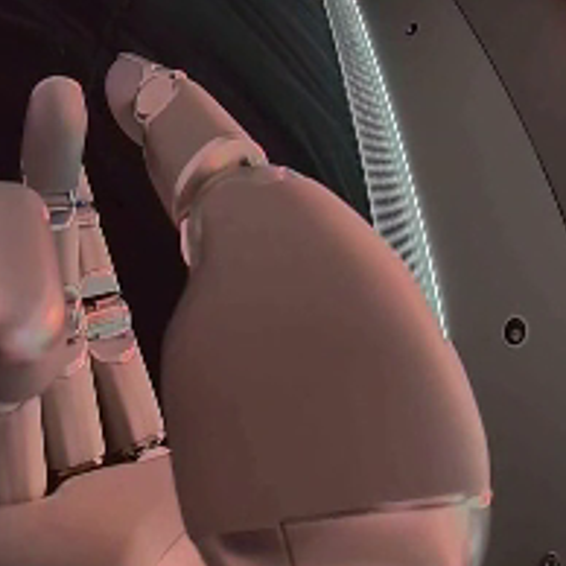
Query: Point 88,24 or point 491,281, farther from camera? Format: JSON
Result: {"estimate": "point 491,281"}
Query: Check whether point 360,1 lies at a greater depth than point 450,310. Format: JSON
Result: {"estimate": true}
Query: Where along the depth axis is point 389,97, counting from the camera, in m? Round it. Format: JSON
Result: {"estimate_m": 2.0}
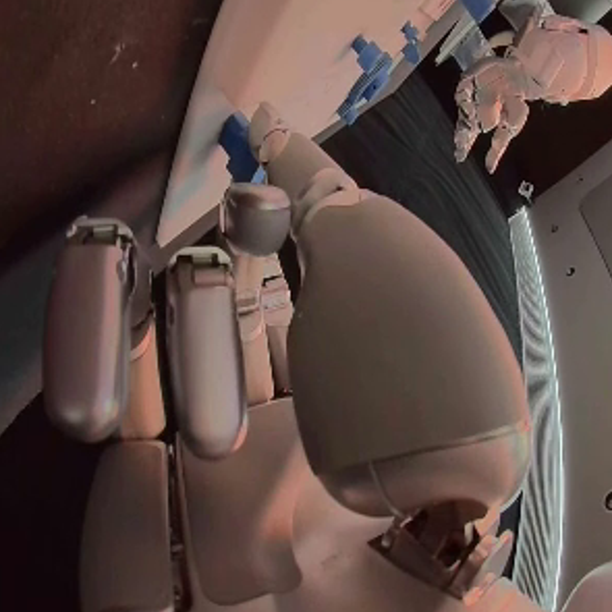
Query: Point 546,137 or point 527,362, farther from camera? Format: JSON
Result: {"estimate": "point 546,137"}
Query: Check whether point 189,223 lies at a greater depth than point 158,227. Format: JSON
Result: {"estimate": true}
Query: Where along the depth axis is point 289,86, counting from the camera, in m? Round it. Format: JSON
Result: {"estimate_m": 0.1}
